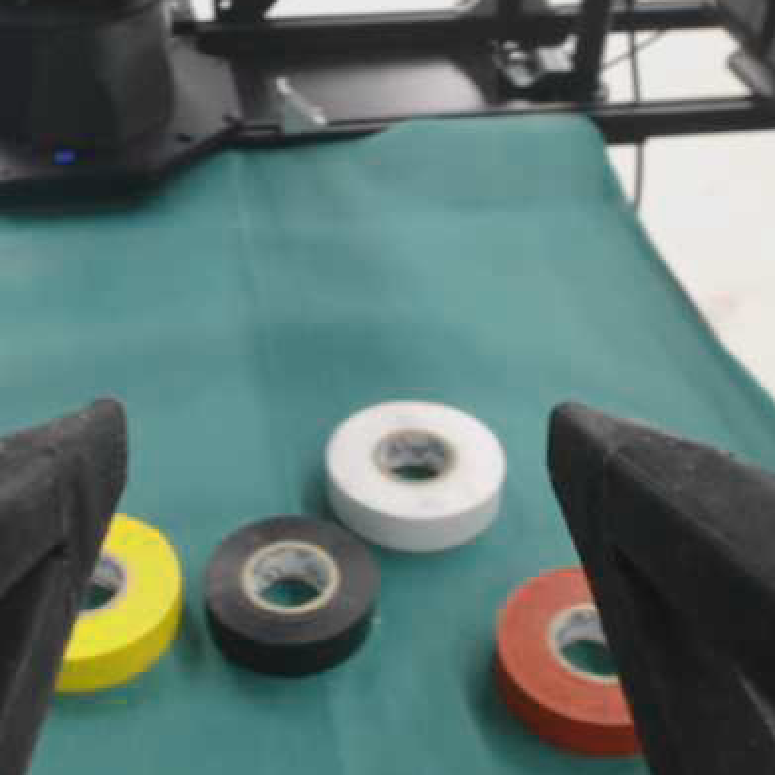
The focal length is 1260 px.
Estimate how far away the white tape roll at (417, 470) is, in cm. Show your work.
Real span ≈ 7.4 cm
Edge pixels: (328, 476), (504, 476)
Apparent span = 504 − 328 = 176 px
Distance from the camera = focal length × real span / apparent span = 1260 × 7.4 / 176 = 53.0 cm
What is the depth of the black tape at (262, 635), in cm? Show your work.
Real span ≈ 6.4 cm
Edge pixels: (207, 596), (375, 596)
Apparent span = 375 − 207 = 168 px
Distance from the camera = focal length × real span / apparent span = 1260 × 6.4 / 168 = 48.0 cm
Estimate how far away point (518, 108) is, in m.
0.831
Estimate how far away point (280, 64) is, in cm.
90.3
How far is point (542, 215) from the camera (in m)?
0.740
